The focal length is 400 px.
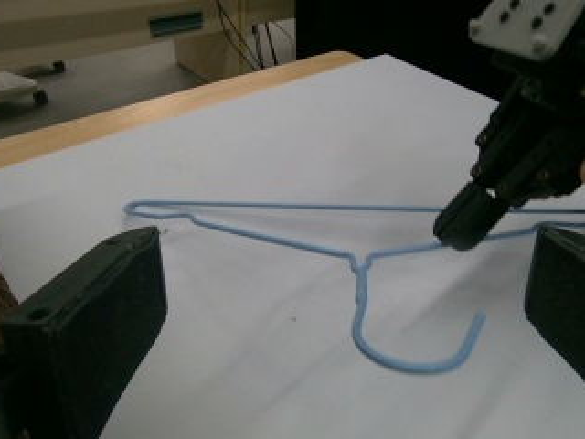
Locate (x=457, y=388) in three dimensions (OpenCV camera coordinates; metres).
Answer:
(0.104, 0.106, 0.245)

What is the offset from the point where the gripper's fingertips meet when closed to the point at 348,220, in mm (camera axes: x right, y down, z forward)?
(38, -7, 245)

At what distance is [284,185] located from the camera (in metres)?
0.39

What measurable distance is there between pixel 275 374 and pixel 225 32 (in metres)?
1.61

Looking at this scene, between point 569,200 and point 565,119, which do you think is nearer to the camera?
point 565,119

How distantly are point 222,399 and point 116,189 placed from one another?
229 mm

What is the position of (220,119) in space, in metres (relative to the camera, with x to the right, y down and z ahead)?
(-0.086, -0.120, 0.479)

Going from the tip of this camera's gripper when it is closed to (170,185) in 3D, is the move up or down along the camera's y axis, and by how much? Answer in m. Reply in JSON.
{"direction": "up", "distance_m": 0.040}

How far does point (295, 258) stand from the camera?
32.0 cm

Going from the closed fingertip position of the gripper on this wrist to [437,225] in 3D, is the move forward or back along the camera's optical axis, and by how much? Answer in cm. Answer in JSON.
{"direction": "forward", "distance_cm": 14.1}

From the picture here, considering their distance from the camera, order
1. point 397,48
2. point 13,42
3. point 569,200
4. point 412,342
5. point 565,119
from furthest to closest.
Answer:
point 13,42 > point 397,48 > point 569,200 > point 412,342 > point 565,119

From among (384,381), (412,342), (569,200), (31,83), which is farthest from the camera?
(31,83)

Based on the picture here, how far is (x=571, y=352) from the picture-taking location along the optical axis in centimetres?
7.7

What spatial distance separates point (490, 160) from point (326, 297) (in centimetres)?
14.6

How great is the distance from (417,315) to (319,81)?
404 millimetres

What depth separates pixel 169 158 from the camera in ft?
1.36

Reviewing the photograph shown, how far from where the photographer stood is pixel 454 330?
0.28m

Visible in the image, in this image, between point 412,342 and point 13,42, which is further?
point 13,42

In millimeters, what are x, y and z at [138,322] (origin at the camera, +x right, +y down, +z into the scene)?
(-31, 21, 81)

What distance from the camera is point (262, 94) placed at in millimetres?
538

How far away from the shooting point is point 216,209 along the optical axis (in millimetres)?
361

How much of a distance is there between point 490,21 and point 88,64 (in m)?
2.19

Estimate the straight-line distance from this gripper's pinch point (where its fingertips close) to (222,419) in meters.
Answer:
0.17

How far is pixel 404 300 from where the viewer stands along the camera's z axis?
0.965 feet

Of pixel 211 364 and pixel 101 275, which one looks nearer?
pixel 101 275

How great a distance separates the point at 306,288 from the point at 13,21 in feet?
4.38

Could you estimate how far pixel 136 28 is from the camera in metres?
1.39
